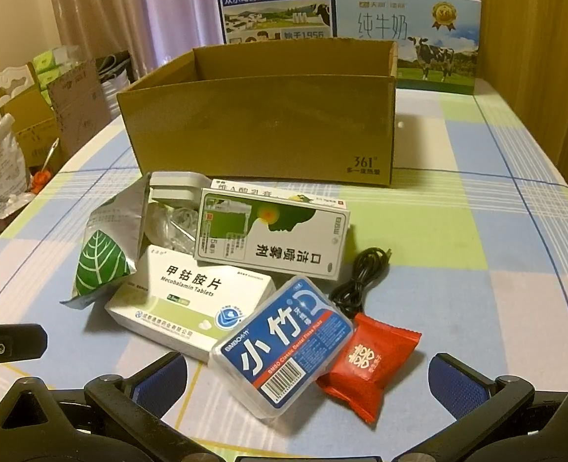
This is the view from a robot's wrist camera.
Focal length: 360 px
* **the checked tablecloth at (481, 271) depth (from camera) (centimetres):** 29.2
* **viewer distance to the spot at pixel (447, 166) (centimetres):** 43.3
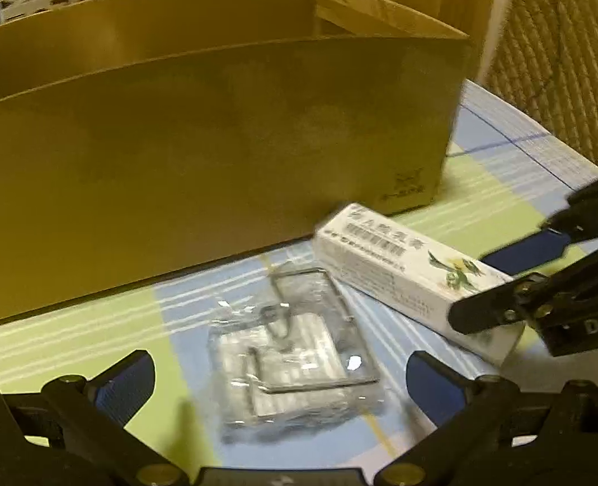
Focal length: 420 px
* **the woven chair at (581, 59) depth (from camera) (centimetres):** 64.9
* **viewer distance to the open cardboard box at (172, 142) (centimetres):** 17.9
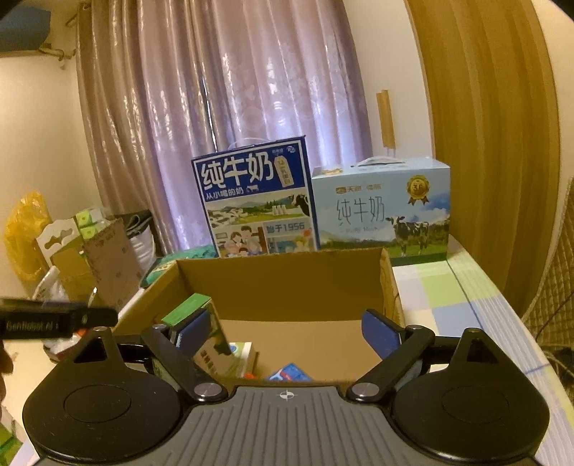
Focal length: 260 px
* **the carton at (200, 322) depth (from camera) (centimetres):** 11.1
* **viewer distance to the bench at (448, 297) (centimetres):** 40.3
